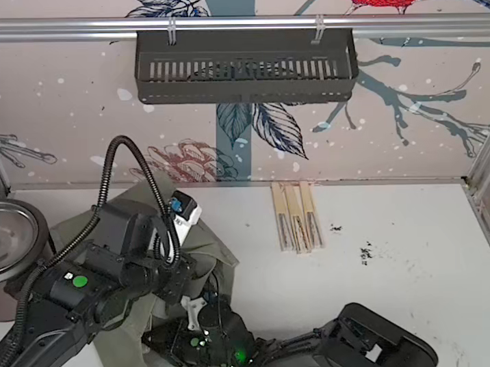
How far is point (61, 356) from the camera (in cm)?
50.3
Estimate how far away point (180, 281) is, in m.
0.677
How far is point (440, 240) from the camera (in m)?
1.120
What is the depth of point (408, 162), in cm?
122.5
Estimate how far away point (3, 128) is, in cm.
115.2
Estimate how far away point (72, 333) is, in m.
0.500
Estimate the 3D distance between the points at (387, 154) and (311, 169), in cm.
18.5
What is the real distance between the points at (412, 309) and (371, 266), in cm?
12.3
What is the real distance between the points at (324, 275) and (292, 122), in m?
0.362
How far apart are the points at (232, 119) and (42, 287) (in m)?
0.727
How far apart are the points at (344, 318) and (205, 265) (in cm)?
22.8
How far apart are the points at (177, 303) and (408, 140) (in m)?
0.790
